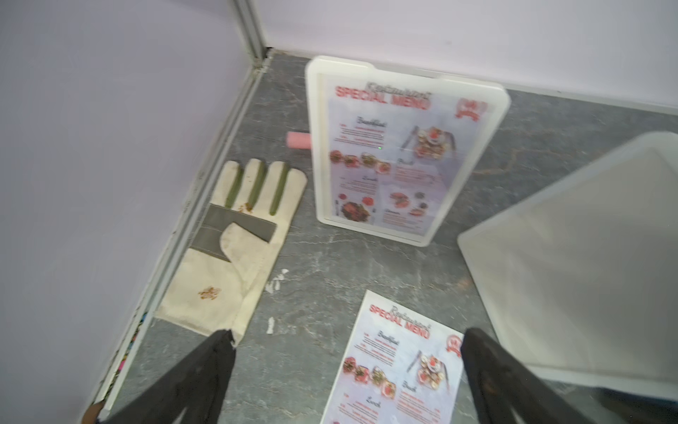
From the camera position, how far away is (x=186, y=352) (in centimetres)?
31.6

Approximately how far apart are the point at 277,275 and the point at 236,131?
270 mm

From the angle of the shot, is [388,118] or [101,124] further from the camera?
[101,124]

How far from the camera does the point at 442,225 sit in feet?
1.211

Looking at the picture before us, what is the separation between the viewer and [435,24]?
434mm

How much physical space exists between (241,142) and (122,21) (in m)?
0.198

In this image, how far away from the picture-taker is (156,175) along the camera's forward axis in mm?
368

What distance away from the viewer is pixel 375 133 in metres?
0.236

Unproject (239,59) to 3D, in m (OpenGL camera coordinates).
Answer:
(-0.219, 0.298, -0.507)

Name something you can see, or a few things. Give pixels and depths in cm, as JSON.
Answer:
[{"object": "filled menu holder", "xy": [399, 147], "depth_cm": 24.0}, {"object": "empty white holder", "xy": [587, 264], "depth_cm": 20.9}]

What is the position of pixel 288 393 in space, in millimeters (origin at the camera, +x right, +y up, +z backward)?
(-67, -216, -296)

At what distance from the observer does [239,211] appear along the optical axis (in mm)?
381

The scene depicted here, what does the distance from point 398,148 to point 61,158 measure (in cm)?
36.6

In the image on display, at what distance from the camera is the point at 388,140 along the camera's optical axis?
23.8 cm

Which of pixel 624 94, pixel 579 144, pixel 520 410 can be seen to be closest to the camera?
pixel 520 410

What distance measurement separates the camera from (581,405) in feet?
0.931

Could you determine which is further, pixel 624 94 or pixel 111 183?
pixel 624 94

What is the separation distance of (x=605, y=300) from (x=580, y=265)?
29 mm
